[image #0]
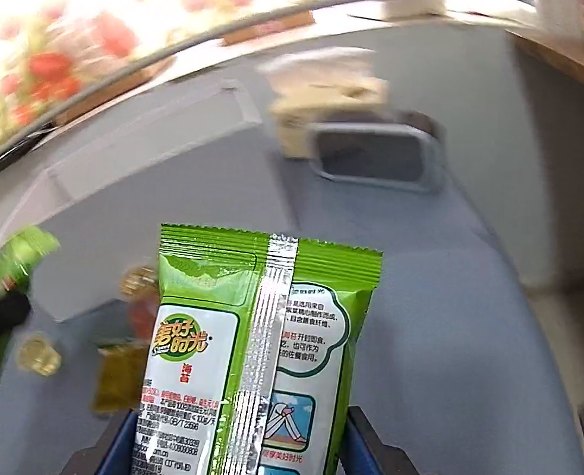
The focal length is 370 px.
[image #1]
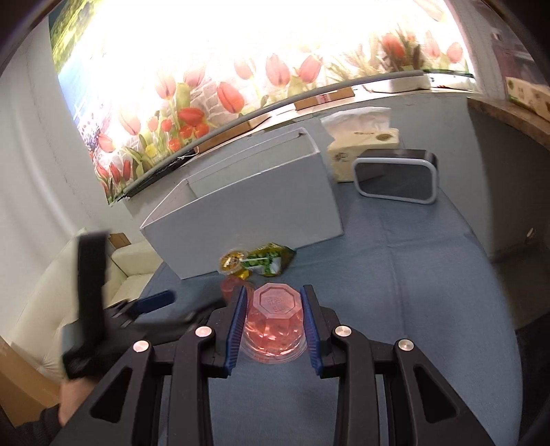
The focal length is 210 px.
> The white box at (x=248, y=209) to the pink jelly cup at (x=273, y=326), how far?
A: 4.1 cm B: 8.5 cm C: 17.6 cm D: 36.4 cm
C
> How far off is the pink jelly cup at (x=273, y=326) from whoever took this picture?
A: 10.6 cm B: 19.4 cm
A
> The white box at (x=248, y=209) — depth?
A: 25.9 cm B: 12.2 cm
A
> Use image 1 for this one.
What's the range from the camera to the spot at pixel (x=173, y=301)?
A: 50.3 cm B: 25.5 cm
B
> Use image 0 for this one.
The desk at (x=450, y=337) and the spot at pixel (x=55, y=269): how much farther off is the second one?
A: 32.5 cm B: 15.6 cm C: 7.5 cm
C
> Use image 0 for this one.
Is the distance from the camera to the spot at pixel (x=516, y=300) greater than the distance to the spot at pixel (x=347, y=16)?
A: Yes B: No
B
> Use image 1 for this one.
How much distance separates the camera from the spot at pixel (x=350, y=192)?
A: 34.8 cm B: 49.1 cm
A
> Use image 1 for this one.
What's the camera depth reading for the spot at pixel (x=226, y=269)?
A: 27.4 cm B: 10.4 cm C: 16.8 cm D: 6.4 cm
A
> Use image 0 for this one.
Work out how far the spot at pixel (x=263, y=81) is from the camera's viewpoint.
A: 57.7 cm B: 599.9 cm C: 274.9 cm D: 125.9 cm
A
